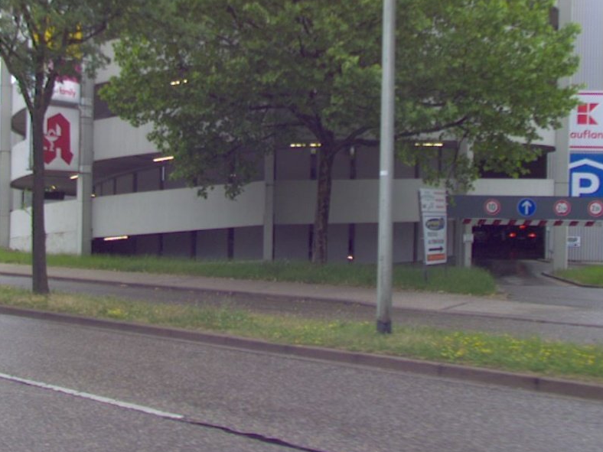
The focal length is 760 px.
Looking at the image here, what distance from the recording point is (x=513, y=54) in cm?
1852

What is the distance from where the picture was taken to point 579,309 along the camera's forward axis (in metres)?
15.0

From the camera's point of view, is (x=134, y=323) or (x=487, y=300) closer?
(x=134, y=323)

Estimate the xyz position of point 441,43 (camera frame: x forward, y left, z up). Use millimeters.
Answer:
(20789, -3693, 4729)

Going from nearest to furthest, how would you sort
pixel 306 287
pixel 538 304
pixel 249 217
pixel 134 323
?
pixel 134 323, pixel 538 304, pixel 306 287, pixel 249 217

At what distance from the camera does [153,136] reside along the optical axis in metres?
22.2

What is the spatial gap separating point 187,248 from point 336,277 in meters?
13.6

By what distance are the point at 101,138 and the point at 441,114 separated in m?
15.5

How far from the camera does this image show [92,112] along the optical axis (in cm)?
2834

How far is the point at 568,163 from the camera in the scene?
3354 cm

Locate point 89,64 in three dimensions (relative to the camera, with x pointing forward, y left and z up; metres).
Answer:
(12.59, 3.61, 2.66)

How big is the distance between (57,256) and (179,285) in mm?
11474

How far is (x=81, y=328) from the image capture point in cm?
1153

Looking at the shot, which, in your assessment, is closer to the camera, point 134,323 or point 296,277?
point 134,323

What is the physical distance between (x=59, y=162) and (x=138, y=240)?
6.82 meters

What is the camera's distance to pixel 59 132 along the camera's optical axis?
27042 mm

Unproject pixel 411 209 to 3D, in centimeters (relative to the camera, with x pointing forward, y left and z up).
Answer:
(2782, -382, 60)

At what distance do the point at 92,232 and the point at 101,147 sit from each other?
3177mm

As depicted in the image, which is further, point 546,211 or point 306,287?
point 546,211

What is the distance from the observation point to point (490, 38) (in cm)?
1724

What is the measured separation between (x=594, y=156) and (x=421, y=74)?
26817 millimetres

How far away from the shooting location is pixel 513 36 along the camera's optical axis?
57.6 feet

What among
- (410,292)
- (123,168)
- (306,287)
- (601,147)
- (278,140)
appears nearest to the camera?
(410,292)
